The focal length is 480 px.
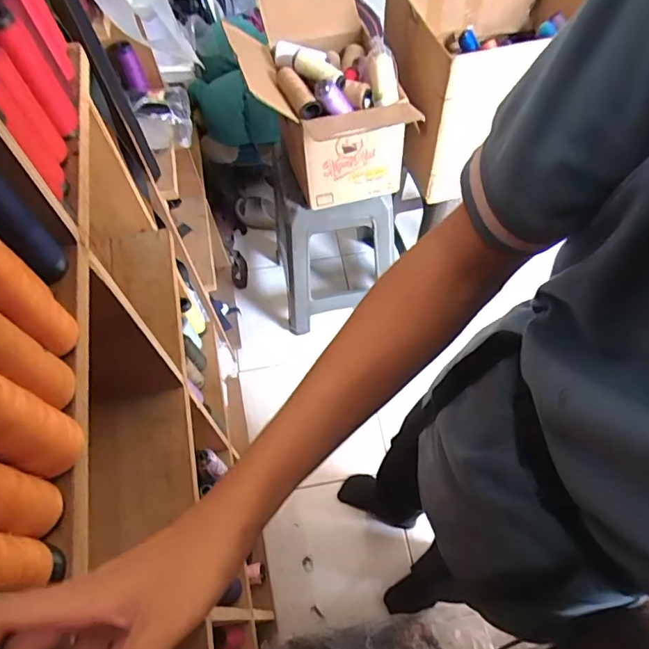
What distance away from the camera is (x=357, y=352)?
1.023 ft

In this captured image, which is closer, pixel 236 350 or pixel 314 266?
pixel 236 350

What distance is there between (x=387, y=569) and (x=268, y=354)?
0.73 meters

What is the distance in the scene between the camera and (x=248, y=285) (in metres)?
1.68

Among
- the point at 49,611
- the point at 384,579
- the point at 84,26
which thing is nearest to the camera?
the point at 49,611

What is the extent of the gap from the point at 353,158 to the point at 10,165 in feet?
2.60

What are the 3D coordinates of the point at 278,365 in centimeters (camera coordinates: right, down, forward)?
(-13.7, 14.7, 152.5)

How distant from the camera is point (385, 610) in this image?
1114 mm

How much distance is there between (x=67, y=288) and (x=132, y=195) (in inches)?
17.85

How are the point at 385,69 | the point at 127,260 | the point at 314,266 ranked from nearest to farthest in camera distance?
the point at 127,260 < the point at 385,69 < the point at 314,266

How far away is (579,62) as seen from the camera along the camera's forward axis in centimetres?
24.3

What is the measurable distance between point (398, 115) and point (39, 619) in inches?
38.07

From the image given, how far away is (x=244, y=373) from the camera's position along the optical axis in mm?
1483

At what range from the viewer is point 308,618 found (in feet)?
3.55

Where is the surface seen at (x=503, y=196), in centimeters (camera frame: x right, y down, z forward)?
(10.2, -6.9, 27.6)

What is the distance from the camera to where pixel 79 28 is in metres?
0.70

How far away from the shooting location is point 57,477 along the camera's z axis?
1.171ft

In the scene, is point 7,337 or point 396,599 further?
point 396,599

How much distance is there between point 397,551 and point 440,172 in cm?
95.9

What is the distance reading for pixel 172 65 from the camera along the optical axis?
116.2 cm

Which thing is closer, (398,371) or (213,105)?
(398,371)

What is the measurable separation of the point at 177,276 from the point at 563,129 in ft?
3.05

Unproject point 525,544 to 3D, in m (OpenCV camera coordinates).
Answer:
(0.160, 0.176, 0.349)
